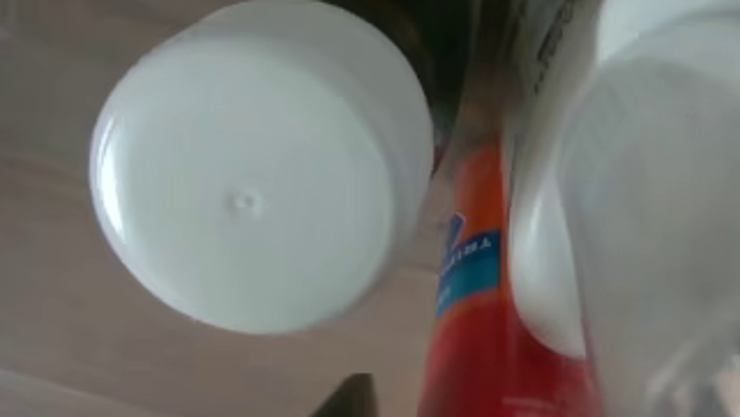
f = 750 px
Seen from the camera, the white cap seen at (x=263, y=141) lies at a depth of 6 centimetres.
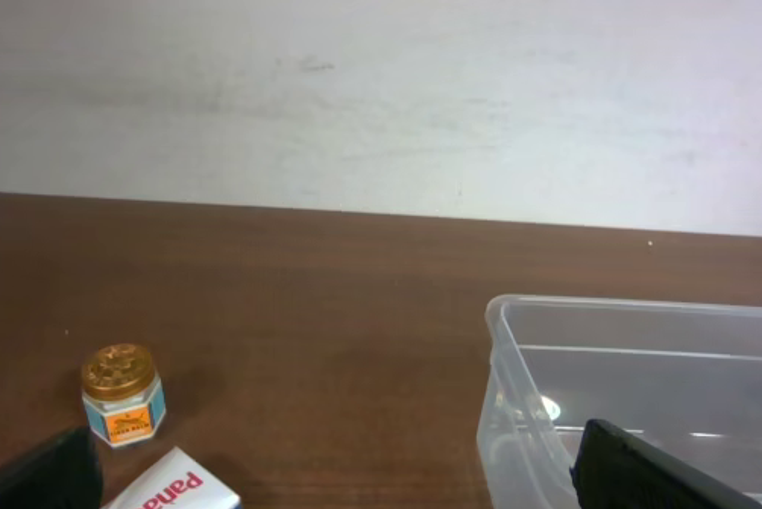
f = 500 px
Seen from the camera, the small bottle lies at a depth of 27 centimetres.
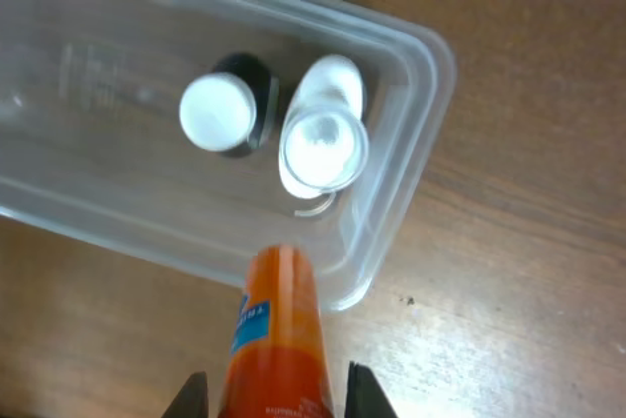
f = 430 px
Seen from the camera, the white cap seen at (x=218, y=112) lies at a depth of 17 centimetres.
